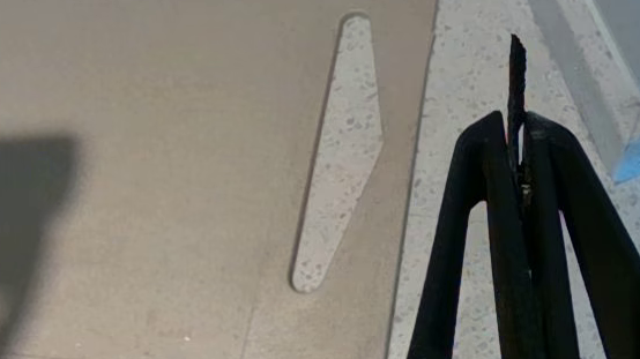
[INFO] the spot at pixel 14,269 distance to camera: 38 cm
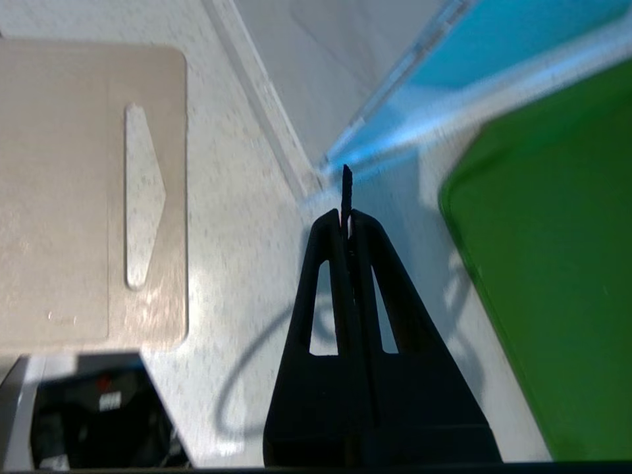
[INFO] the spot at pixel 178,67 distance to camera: 36 cm
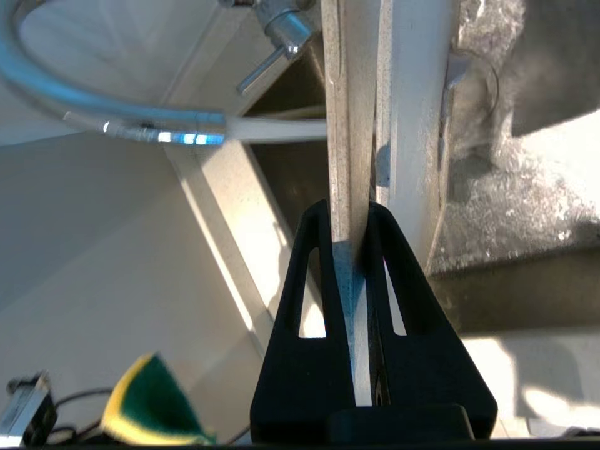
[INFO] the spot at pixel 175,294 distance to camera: 75 cm
